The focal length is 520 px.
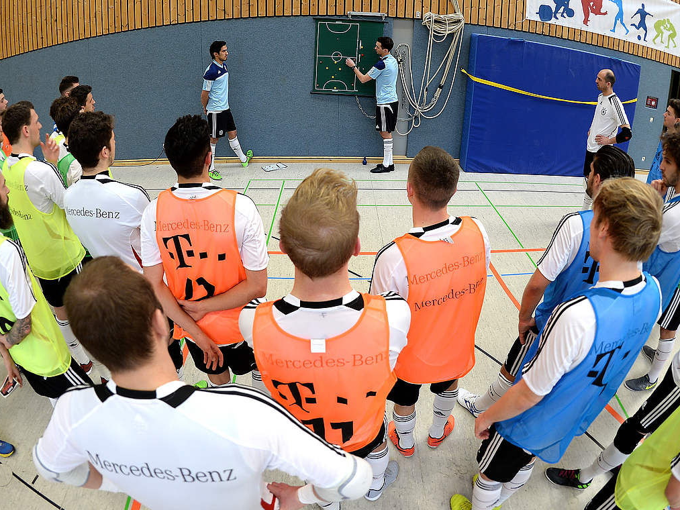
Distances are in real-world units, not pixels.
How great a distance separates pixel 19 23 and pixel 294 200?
840cm

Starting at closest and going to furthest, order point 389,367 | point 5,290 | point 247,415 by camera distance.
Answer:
point 247,415
point 389,367
point 5,290

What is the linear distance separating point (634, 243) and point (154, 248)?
211 centimetres

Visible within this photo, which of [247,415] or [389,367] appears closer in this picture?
[247,415]

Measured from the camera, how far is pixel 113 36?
780 cm

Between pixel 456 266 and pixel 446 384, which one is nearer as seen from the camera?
pixel 456 266

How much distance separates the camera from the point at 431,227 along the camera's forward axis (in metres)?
2.31

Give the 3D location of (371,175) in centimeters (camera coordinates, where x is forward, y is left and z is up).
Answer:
(786, -49, 121)

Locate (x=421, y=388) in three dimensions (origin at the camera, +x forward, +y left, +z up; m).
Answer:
(3.62, -0.58, -0.94)

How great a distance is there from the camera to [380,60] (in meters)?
7.52

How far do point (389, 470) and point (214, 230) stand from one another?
5.39ft

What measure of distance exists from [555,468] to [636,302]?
1537 mm

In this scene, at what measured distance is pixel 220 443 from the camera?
50.9 inches

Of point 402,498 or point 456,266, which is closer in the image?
point 456,266

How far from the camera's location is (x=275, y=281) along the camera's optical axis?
498 centimetres

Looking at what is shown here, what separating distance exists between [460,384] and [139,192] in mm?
2459

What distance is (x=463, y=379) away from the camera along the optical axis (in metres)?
3.68

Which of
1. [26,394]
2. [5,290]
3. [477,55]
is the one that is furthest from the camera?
[477,55]

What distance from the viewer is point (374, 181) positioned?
7.60m

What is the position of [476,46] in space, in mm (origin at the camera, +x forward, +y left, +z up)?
(7622, -2056, 3120)

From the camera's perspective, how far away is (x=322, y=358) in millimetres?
1688

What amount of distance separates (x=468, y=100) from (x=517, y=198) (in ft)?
6.28

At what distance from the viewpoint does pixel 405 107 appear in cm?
811
